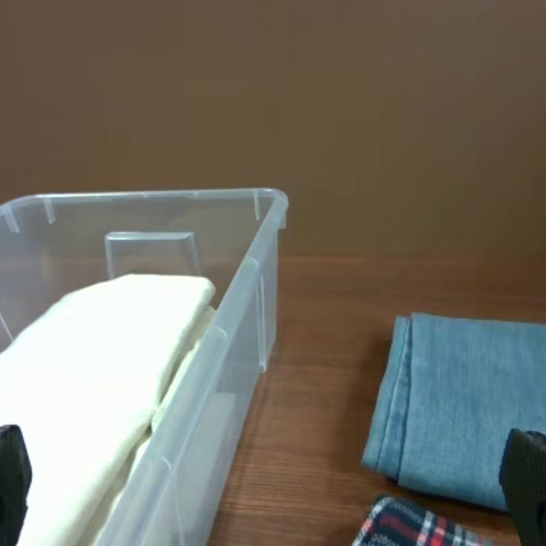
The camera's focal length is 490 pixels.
Question: Tell me how to nudge the arm so it's aiming right at the plaid cloth located at (401,524).
(A) right by 2.4 inches; up by 5.5 inches
(B) left by 2.4 inches; down by 5.5 inches
(C) left by 2.4 inches; up by 5.5 inches
(D) right by 2.4 inches; down by 5.5 inches
Answer: D

Question: What advance is still needed to bring the fingertips level with the plaid cloth located at (401,524)?
(A) 3.7 inches
(B) 1.8 inches
(C) 0.8 inches
Answer: A

